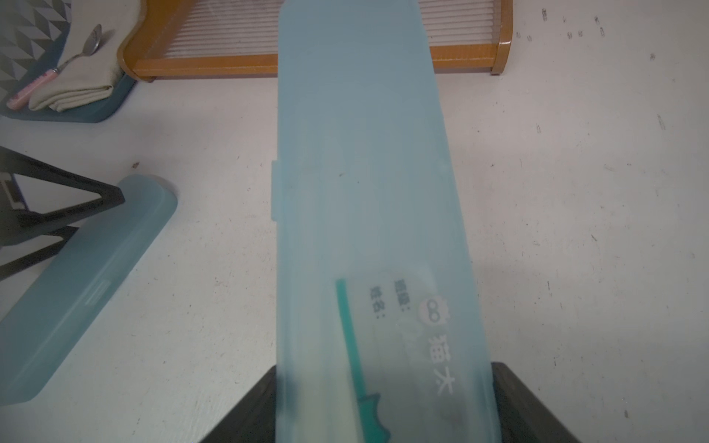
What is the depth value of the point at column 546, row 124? Roughly 9.2 in
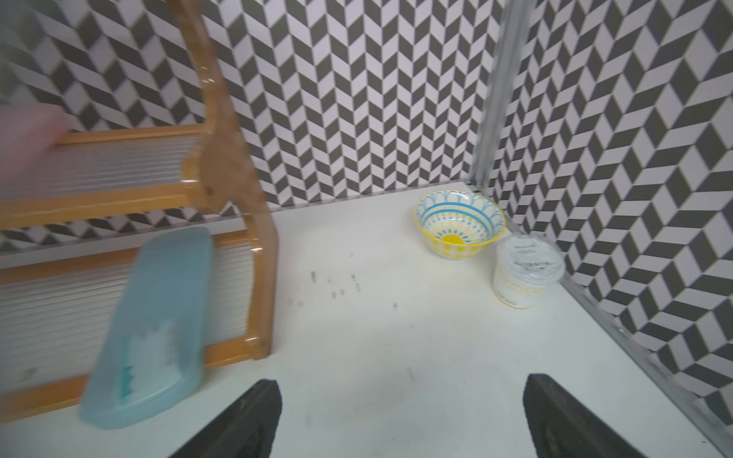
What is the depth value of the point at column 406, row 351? Roughly 10.7 in
